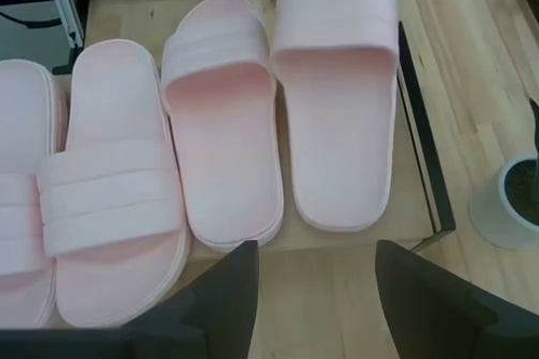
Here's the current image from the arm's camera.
(1) What is the remaining forward travel for the fingers to reach the wide strap at <110, 190>, in cm?
Solution: 13.6 centimetres
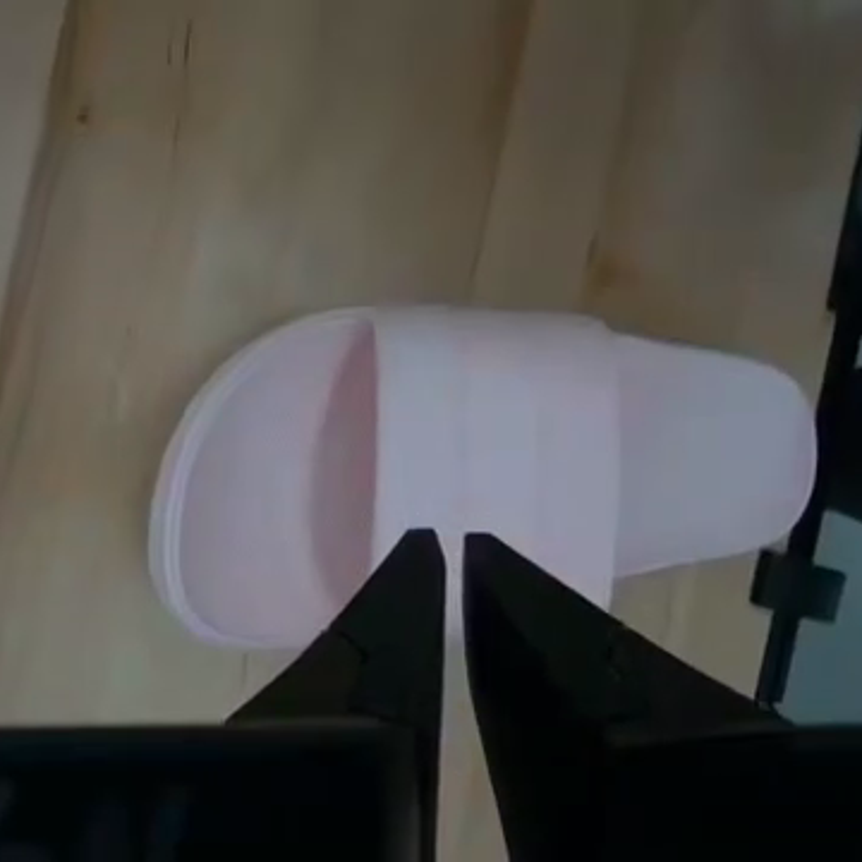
(2) What is the remaining forward travel for the fingers to reach the wide strap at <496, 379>, in cm?
Solution: 10.3 centimetres
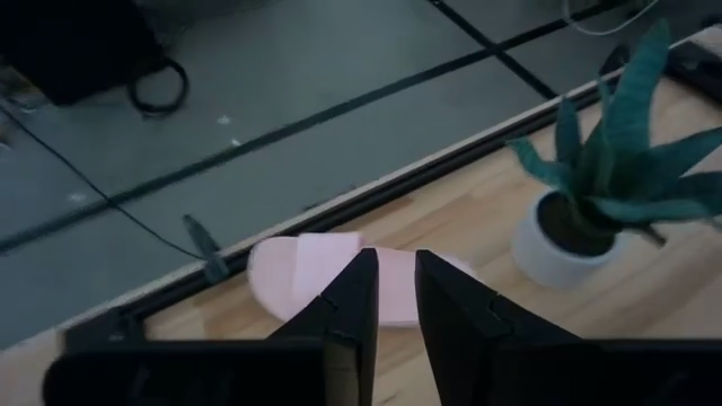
(3) What is the remaining forward travel for the fingers to reach the narrow pale wood board at <650, 297>, in cm?
Solution: 24.7 centimetres
